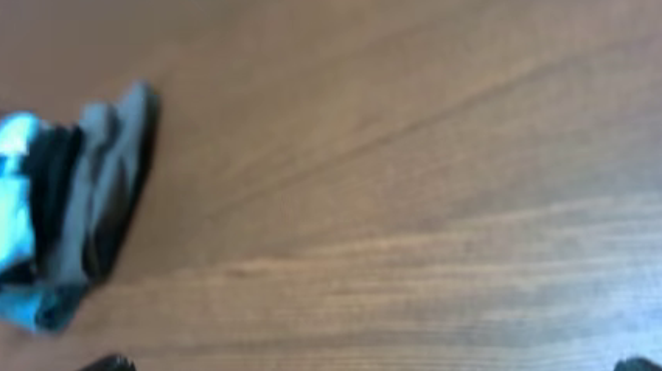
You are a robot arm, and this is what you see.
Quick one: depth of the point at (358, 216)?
about 41.7 cm
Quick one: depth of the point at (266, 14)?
about 65.4 cm
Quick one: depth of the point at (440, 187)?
about 38.2 cm
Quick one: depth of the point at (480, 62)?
about 41.3 cm
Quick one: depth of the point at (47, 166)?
about 58.0 cm
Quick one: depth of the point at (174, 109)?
about 68.1 cm
